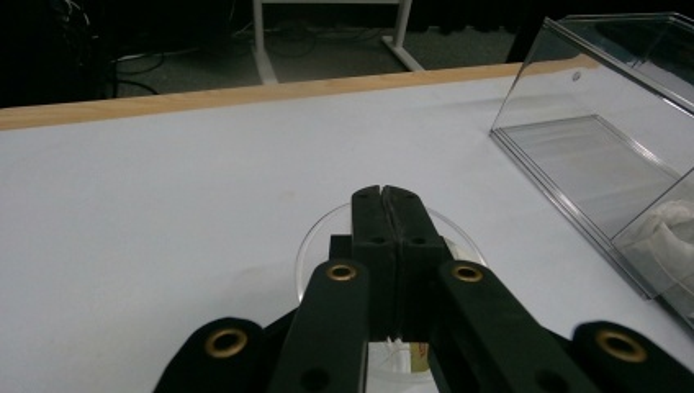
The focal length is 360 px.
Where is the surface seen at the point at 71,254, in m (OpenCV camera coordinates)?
(-0.171, 0.036, 0.218)

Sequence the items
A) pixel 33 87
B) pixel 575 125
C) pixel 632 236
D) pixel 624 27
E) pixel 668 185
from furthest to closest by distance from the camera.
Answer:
pixel 33 87
pixel 624 27
pixel 575 125
pixel 632 236
pixel 668 185

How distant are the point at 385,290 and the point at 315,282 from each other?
21mm

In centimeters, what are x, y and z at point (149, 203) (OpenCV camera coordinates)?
(-14.0, 0.5, 25.1)

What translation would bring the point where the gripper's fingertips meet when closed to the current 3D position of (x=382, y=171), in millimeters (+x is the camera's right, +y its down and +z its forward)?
(20, -29, 186)

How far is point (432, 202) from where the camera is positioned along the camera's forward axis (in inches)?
11.09

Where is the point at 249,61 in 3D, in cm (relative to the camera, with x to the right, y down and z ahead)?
(-46.3, -64.2, 167.9)

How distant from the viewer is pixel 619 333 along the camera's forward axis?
56 millimetres

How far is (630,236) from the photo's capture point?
24.3 centimetres

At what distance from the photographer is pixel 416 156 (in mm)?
318

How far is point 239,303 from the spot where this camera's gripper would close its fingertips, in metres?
0.133

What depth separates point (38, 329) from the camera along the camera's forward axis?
18.8 centimetres

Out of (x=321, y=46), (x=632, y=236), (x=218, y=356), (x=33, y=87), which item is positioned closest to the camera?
(x=218, y=356)

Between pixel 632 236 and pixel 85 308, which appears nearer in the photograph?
pixel 85 308

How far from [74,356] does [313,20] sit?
210.4 cm

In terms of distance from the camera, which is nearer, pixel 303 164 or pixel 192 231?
pixel 192 231

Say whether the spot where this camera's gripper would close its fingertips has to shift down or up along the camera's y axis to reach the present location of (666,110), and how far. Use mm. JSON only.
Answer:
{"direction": "up", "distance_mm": 59}

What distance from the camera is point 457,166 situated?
315 millimetres

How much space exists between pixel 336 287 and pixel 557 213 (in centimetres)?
28.1

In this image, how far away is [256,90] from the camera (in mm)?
383

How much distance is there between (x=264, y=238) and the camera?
0.242 metres

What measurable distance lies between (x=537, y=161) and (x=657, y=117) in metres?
0.095

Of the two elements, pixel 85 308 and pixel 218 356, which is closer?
pixel 218 356

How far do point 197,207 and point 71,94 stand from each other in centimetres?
128.5

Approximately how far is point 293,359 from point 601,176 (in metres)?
0.282

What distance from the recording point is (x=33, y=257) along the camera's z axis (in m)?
0.214

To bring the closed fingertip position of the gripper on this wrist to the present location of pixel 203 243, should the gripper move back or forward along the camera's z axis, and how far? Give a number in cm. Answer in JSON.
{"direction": "forward", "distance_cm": 12.1}
